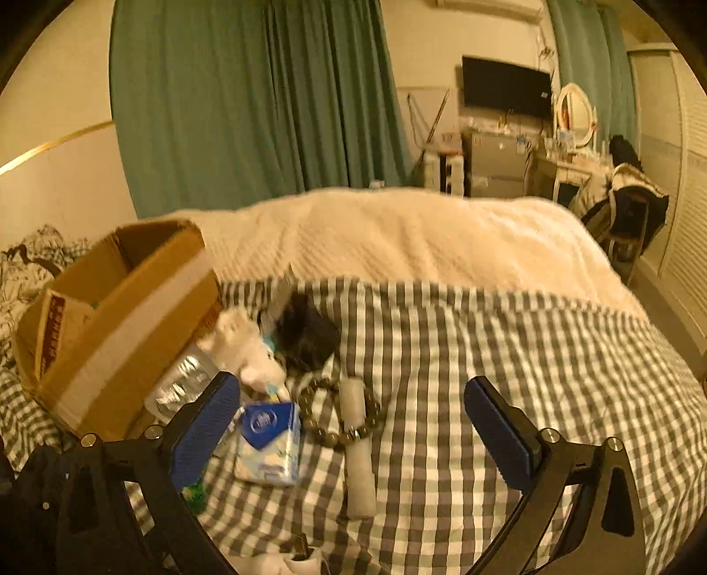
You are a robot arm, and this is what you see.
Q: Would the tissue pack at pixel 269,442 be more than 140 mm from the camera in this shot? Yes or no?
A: Yes
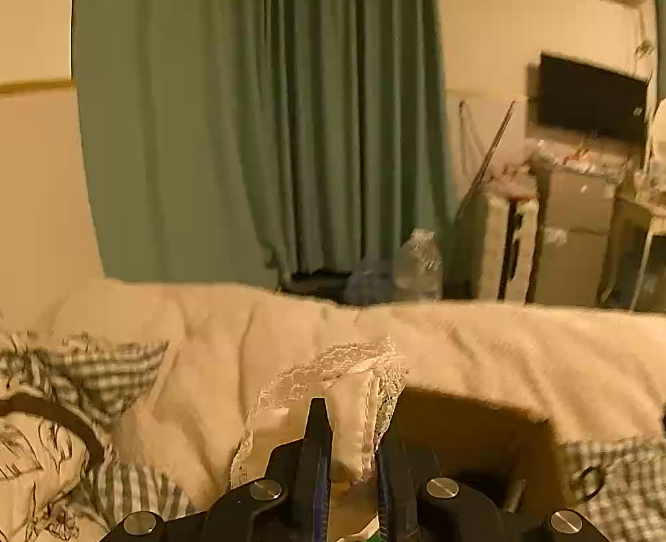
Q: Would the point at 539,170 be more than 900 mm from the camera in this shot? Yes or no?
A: Yes
